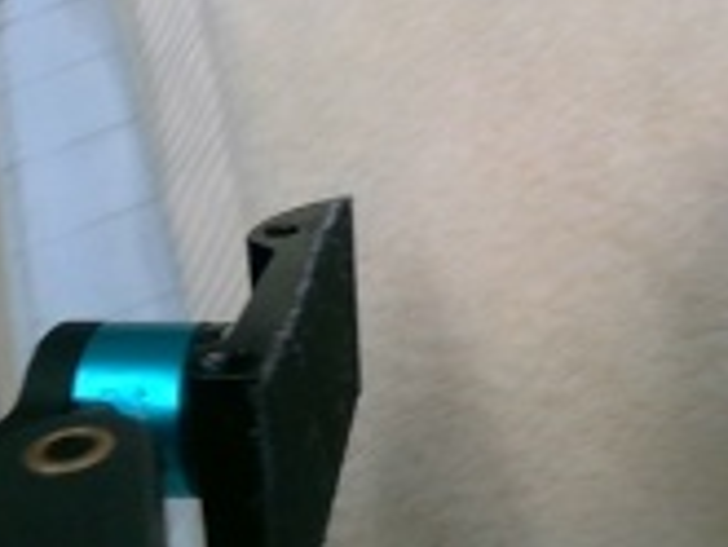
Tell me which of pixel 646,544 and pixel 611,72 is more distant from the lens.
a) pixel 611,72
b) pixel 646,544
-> a
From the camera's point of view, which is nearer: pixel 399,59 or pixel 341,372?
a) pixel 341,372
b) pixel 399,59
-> a
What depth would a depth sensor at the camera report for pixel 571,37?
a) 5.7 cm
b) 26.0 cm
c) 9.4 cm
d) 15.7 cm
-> d
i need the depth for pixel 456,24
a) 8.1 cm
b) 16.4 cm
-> b
